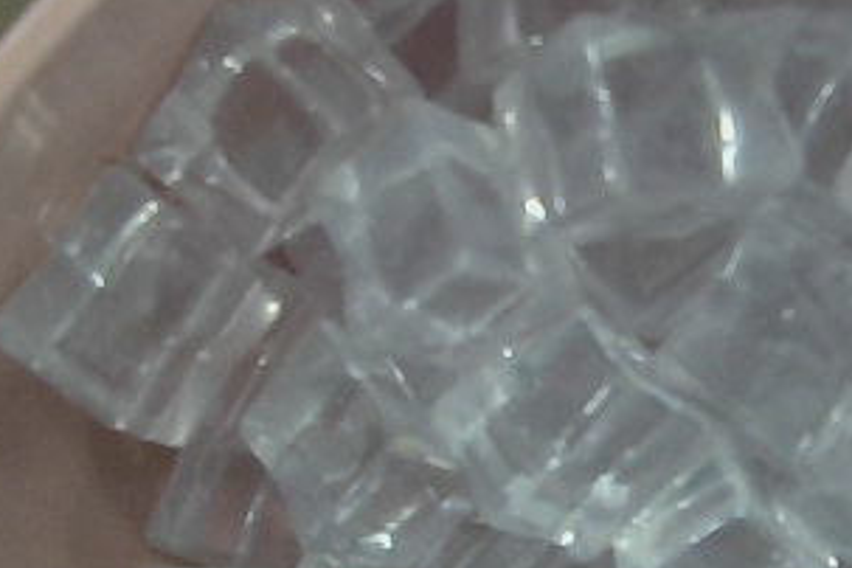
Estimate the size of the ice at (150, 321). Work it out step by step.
Real span ≈ 2.5 cm
Edges: (56, 250), (233, 384)
Span in the image = √((233 − 56)² + (384 − 250)²) = 222 px
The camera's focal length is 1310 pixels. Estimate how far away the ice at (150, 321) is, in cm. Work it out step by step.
Depth = focal length × real span / span in the image = 1310 × 2.5 / 222 = 14.8 cm
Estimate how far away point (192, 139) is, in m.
0.147
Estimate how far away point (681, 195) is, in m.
0.141
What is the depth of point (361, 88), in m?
0.147
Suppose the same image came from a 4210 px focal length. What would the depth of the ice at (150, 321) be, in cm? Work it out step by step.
Depth = focal length × real span / span in the image = 4210 × 2.5 / 222 = 47.4 cm
